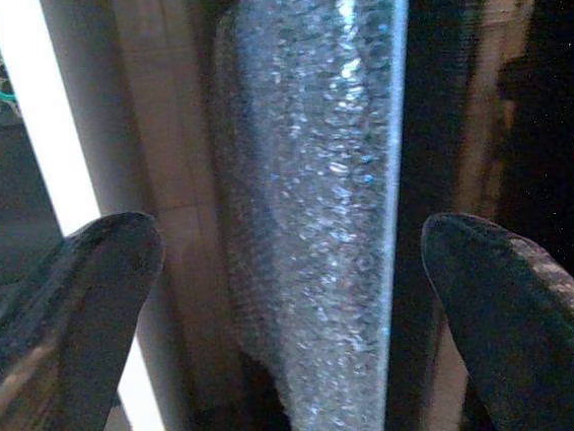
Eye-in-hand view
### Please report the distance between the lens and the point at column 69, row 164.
Somewhere near 17.8 cm.

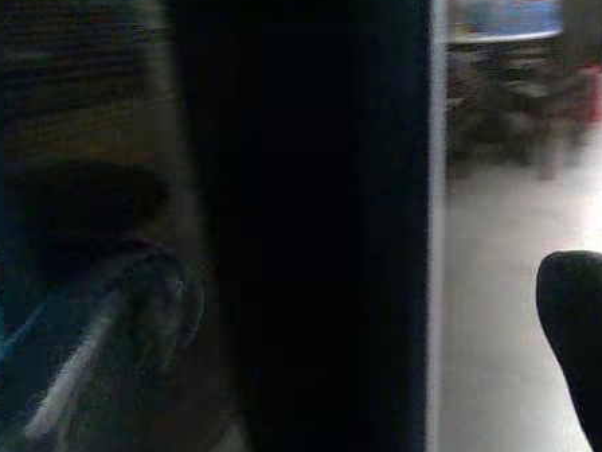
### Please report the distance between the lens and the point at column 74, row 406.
Somewhere near 6.3 cm.

